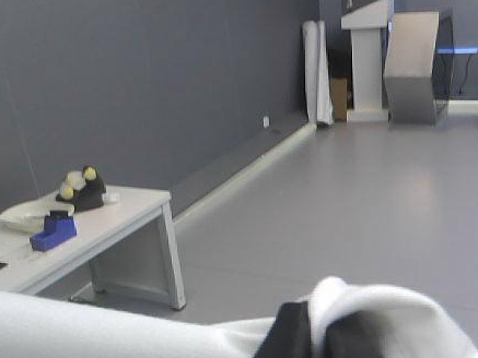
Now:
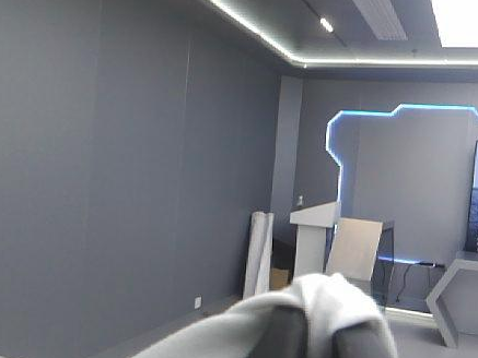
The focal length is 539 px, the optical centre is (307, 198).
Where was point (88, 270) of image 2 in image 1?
[161, 103]
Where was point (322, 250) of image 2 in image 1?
[378, 53]
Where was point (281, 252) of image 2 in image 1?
[337, 61]
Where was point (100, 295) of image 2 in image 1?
[177, 125]
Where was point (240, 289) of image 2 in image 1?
[303, 105]
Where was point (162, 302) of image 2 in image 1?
[233, 125]
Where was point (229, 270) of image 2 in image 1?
[289, 86]
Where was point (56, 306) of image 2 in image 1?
[143, 139]
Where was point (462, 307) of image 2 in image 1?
out of view
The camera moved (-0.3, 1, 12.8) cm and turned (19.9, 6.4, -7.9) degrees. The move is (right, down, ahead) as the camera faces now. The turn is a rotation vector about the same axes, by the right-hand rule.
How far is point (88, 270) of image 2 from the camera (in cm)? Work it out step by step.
Same point in image 1: (161, 103)
Lens distortion: small
With the camera's turn undone = (161, 103) rotated by (-19.9, -6.4, 7.9) degrees = (97, 267)
Disparity in x = 97 - 88 = 9 px, too small to triangulate
Depth: about 316.8 cm
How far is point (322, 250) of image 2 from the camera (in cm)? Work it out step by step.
Same point in image 1: (378, 53)
Lens distortion: small
With the camera's turn undone = (378, 53) rotated by (-19.9, -6.4, 7.9) degrees = (322, 250)
Disparity in x = 322 - 322 = 0 px, too small to triangulate
Depth: about 544.3 cm
